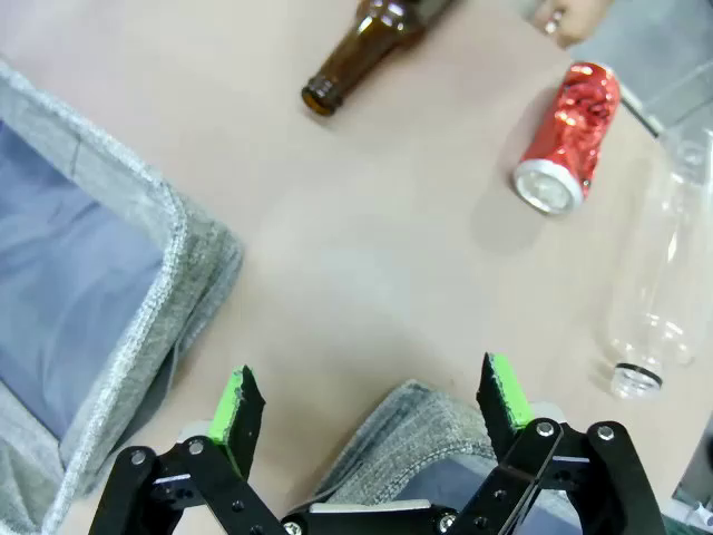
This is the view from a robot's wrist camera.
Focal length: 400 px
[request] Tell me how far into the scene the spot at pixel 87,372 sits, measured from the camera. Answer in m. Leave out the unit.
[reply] 0.221
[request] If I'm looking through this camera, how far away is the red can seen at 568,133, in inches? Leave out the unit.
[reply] 9.4
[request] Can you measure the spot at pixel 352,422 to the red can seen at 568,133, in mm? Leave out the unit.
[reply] 239
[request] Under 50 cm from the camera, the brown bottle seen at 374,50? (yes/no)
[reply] Yes
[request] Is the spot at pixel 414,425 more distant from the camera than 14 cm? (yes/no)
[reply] Yes
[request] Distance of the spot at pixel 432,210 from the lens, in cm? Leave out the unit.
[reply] 26.6
